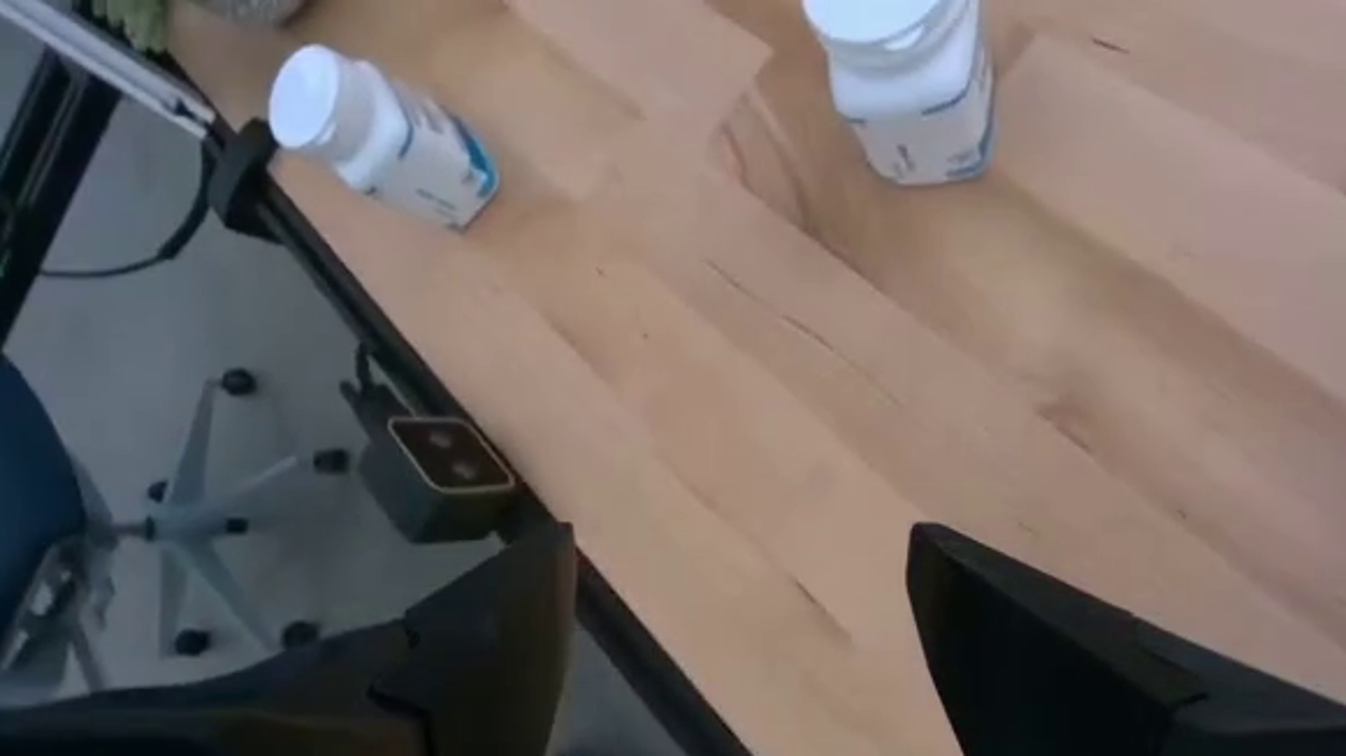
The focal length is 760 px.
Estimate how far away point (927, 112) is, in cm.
20.1
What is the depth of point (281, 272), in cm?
172.6
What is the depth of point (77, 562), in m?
1.239
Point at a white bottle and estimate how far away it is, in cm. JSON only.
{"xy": [346, 117], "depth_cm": 27.7}
